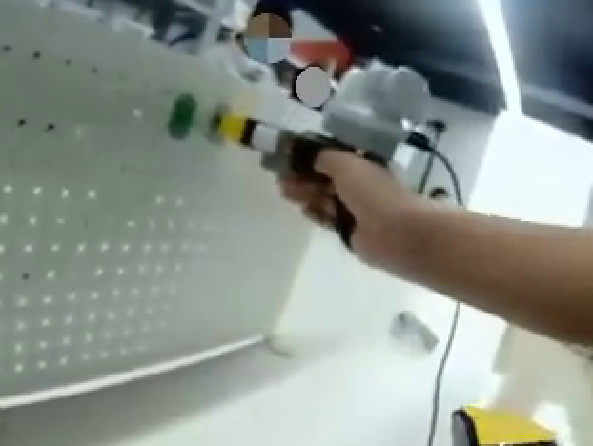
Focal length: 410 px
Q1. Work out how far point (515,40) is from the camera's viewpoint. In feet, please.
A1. 11.1

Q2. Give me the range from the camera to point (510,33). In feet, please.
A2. 10.7

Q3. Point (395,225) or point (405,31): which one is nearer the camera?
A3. point (395,225)

